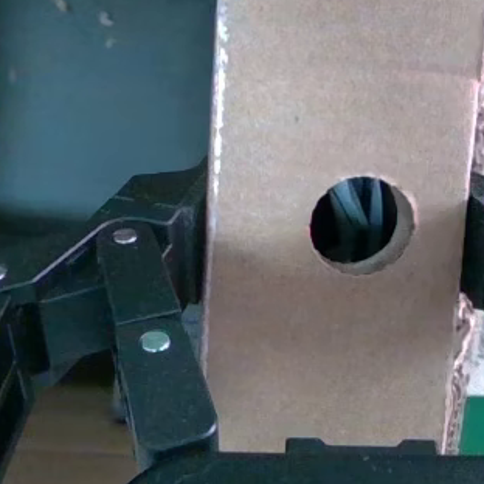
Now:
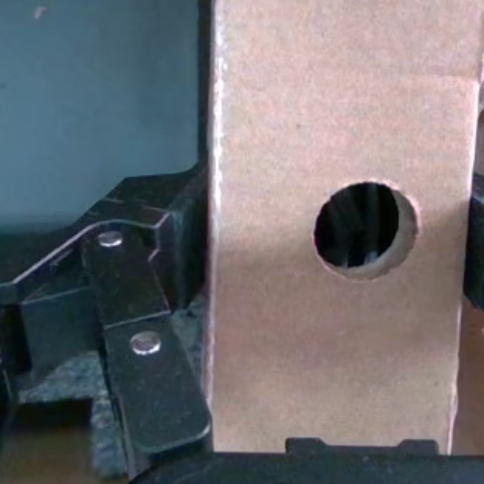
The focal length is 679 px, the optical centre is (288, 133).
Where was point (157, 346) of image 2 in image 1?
on the gripper
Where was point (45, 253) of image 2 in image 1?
on the gripper
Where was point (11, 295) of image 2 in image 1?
on the gripper
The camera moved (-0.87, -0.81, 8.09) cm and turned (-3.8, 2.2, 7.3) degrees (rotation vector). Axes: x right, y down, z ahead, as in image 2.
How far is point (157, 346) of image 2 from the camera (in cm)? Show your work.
In image 1: it moves with the camera, so can't triangulate
Depth by eye ≈ 8.9 cm
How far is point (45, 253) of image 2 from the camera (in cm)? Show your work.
In image 1: it moves with the camera, so can't triangulate
Depth by eye ≈ 11.0 cm
